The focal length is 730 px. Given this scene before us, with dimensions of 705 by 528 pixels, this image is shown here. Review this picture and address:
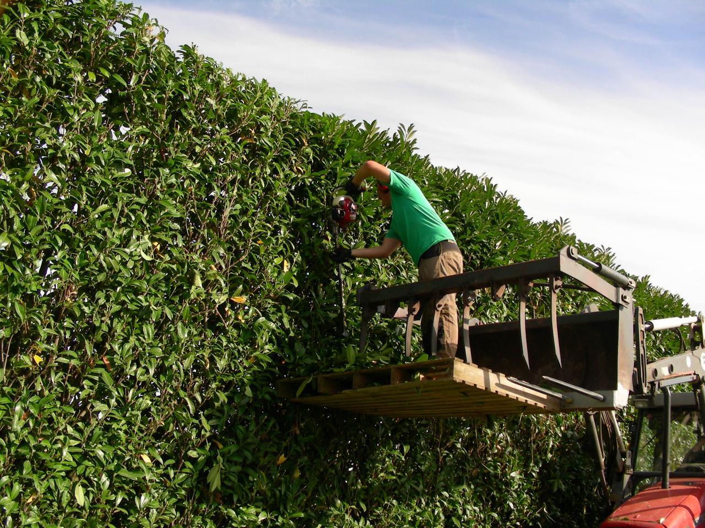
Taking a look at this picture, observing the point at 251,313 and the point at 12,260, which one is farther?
the point at 251,313

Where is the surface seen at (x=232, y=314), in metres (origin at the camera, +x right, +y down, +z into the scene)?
(-0.76, 0.32, 4.62)

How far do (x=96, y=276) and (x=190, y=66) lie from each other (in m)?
1.59

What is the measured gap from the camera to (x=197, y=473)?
4.26m

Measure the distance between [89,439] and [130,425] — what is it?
25 cm

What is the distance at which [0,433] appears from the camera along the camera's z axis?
3553 millimetres

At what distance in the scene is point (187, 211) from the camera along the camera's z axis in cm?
448

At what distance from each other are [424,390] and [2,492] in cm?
228

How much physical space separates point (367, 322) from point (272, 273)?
0.81 metres

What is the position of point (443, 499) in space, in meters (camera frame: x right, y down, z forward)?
(0.74, 1.92, 5.95)

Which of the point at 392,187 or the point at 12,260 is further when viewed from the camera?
the point at 392,187

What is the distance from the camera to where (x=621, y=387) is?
197 inches

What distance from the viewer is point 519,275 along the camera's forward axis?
452cm

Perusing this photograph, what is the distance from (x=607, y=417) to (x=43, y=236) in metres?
5.95

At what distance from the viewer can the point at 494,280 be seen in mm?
4594

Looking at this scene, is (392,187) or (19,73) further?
(392,187)

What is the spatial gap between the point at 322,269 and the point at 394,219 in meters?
0.65

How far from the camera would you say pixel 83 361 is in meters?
3.86

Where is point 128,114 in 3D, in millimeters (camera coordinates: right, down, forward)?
(-1319, -881, 4293)

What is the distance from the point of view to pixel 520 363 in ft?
19.0

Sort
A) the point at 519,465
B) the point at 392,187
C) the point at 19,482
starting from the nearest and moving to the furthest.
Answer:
the point at 19,482
the point at 392,187
the point at 519,465

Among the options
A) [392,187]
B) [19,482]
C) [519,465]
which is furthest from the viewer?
[519,465]

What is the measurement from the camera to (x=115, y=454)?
3926 mm
